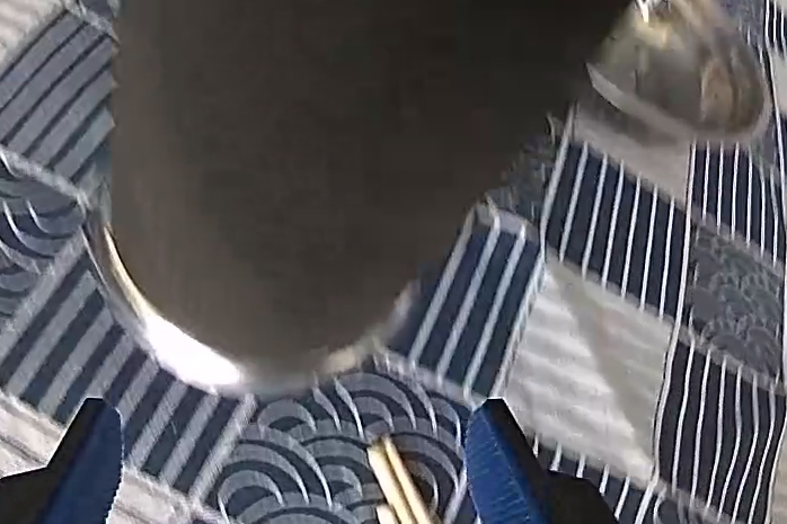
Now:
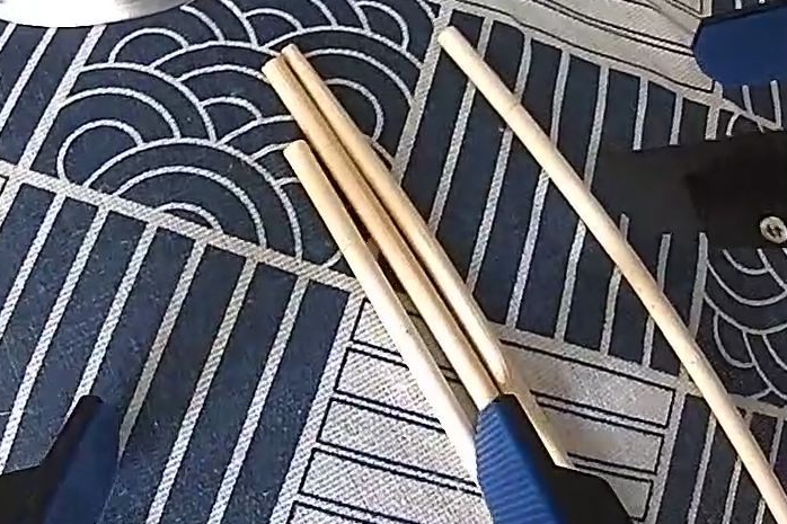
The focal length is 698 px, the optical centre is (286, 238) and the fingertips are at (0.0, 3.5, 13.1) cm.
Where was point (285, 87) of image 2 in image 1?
[379, 466]
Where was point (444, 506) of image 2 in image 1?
out of view
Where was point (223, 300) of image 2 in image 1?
out of view
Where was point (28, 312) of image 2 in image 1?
out of view
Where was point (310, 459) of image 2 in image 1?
out of view
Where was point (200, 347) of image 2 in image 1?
out of view
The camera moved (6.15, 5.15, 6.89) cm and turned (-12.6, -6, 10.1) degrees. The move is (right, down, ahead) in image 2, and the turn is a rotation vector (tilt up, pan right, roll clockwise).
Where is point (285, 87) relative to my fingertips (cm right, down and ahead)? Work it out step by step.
Same point in image 1: (379, 466)
Lens distortion: too large to triangulate
Depth by eye ≈ 14.7 cm
Right of the camera = (x - centre x) * depth / focal length = (285 - 286) * 14.7 / 698 = 0.0 cm
Down from the camera = (y - centre y) * depth / focal length = (87 - 238) * 14.7 / 698 = -3.2 cm
From the fingertips = (right, down, depth) - fingertips = (0.0, -3.2, 14.7) - (0.0, 3.5, 13.1) = (0.0, -6.7, 1.6) cm
Would closing now pinch that exact spot? no
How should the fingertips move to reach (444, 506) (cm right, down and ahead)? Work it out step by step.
Same point in image 1: out of view, so can't triangulate
Depth by eye ≈ 12.5 cm
Right of the camera ≈ 3.1 cm
Down from the camera ≈ 5.2 cm
From the fingertips = (right, down, depth) - fingertips = (3.1, 5.2, 12.5) - (0.0, 3.5, 13.1) = (3.1, 1.7, -0.6) cm
Would closing now pinch that exact spot? maybe
